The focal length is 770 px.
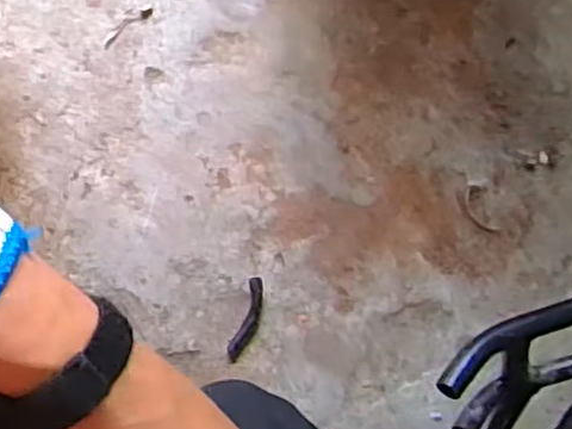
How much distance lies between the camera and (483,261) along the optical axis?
1.059m

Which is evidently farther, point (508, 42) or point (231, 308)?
point (508, 42)

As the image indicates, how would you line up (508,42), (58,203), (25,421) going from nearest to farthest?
(25,421) → (58,203) → (508,42)

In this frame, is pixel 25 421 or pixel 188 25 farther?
pixel 188 25

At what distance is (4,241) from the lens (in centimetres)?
29.6

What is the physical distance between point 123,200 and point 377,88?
1.131 feet

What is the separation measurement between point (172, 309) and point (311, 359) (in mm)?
181

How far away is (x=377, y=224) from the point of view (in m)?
0.997

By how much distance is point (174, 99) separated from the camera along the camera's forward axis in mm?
923

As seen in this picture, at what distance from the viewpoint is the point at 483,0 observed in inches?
41.82

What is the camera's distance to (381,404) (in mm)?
971

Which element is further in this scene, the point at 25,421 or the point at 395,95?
the point at 395,95

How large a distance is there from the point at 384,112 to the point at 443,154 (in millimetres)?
101

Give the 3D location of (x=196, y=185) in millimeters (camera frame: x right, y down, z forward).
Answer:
(-106, -34, 913)

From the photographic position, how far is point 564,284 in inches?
42.97

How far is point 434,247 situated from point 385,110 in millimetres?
182

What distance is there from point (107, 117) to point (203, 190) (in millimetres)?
139

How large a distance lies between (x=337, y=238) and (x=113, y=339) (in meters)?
0.669

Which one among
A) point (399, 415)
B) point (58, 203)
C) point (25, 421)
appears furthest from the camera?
point (399, 415)

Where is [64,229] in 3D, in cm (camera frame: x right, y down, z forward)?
(-25.1, 1.6, 85.9)

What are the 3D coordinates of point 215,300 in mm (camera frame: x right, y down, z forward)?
(-85, 103, 918)

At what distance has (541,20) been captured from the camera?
3.677 ft

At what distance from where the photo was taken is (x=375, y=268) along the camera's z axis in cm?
99.6
